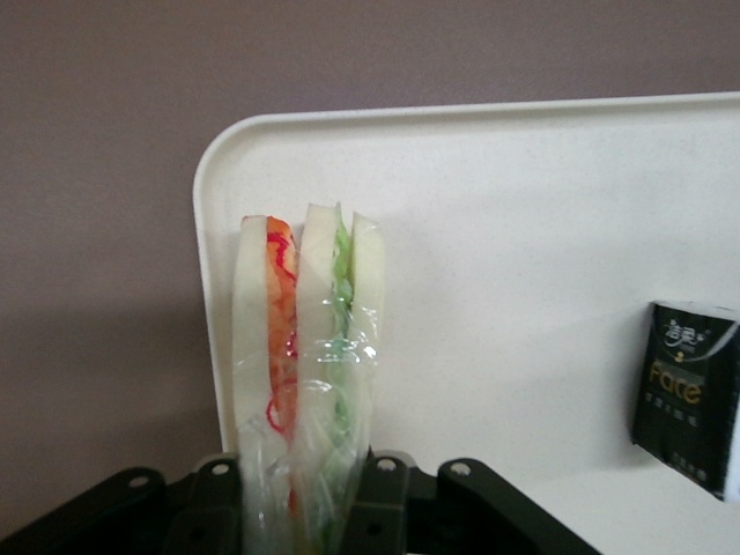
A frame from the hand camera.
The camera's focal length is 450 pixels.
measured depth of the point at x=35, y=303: 7.8 inches
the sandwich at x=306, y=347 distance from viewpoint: 5.3 inches
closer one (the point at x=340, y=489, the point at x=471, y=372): the point at x=340, y=489
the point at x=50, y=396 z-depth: 8.0 inches
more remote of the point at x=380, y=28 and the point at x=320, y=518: the point at x=380, y=28
